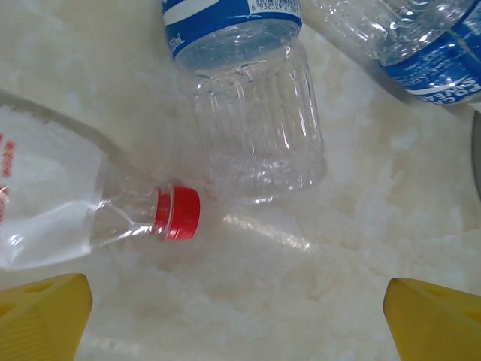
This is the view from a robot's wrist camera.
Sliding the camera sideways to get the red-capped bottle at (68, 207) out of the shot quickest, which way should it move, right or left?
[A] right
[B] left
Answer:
[A] right
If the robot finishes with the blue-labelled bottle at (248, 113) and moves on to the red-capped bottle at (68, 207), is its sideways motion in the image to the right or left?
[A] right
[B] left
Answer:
[B] left
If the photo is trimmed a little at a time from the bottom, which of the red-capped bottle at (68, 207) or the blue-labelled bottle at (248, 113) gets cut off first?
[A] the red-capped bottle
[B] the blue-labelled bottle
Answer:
[A] the red-capped bottle
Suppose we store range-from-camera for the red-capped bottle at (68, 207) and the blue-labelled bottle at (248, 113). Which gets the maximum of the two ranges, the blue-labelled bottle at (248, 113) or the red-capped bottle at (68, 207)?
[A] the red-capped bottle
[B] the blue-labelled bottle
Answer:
[B] the blue-labelled bottle
